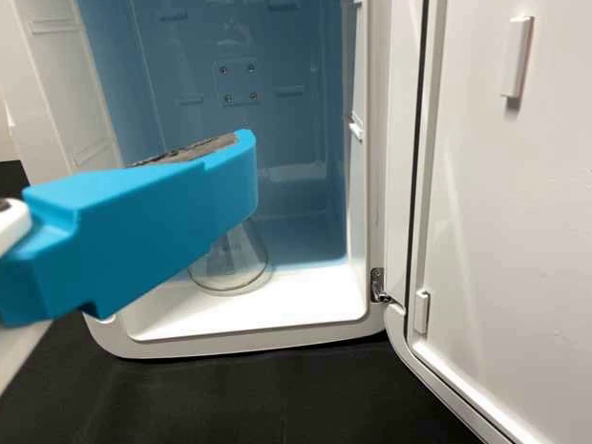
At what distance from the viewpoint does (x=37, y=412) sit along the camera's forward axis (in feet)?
1.136

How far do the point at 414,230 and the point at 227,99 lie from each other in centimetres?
29.1

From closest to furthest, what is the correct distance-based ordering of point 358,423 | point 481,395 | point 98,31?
point 481,395 < point 358,423 < point 98,31

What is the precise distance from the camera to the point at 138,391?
35.6cm

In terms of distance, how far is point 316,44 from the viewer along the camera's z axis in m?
0.457

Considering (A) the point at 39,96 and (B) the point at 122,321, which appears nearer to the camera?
(A) the point at 39,96

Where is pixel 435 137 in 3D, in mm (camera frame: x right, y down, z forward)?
(85, -51, 255)

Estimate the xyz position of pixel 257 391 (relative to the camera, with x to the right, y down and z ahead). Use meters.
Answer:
(-0.032, 0.141, 0.345)

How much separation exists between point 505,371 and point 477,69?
0.576ft

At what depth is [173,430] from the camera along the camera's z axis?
322 millimetres

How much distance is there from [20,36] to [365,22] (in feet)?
0.718

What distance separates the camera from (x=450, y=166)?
9.86 inches

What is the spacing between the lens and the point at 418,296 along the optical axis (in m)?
0.300

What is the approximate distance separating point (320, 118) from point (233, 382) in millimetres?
307

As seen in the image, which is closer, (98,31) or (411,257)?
(411,257)

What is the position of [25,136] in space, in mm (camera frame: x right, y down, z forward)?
(-188, -60, 290)

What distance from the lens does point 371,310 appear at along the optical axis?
0.366 m

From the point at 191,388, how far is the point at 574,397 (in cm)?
27.4

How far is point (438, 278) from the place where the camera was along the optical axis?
0.285 m

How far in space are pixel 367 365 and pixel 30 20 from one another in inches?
14.06

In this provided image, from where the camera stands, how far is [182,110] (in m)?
0.477

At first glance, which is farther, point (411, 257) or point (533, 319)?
point (411, 257)

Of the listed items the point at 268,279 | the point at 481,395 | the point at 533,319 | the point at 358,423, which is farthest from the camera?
the point at 268,279
